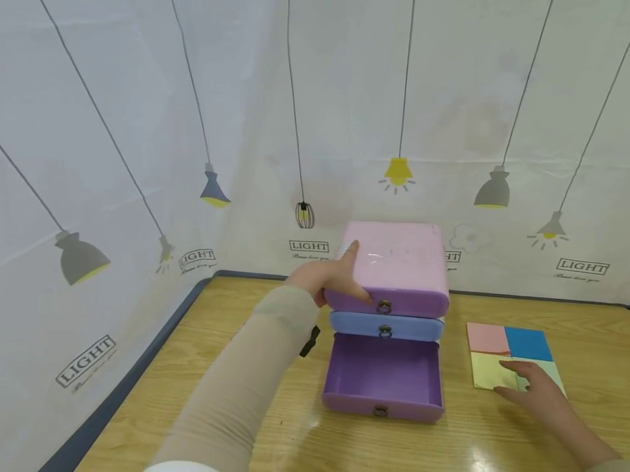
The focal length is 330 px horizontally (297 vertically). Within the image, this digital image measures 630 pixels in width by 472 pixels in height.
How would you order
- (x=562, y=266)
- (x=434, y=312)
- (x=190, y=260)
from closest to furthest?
(x=434, y=312), (x=562, y=266), (x=190, y=260)

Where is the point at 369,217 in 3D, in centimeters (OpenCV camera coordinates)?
(11.4, -4.2, 67.5)

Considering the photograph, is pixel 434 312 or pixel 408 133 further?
pixel 408 133

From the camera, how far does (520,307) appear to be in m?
0.687

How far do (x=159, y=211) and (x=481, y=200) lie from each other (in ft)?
1.974

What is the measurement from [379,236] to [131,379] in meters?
0.549

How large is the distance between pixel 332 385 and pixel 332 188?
0.410 meters

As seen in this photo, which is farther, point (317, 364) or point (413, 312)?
point (317, 364)

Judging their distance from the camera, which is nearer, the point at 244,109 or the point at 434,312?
the point at 434,312

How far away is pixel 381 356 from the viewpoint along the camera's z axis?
2.087 ft

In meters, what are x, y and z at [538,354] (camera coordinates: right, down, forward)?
(0.426, 0.252, 0.586)

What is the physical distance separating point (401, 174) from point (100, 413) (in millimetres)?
707

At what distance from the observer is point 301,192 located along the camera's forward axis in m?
0.684

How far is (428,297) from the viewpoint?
499mm

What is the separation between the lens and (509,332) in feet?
2.079

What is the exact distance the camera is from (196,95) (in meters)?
0.600

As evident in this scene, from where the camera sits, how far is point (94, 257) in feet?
1.811

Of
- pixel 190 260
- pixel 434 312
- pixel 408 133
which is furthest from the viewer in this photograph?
pixel 190 260

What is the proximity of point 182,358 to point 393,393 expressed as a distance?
0.419 meters

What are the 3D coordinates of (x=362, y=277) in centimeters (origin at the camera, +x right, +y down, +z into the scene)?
(7.7, 7.6, 52.9)

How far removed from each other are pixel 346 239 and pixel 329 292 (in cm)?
14.2

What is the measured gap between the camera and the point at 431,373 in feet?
1.921

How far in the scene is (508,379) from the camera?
0.566 metres
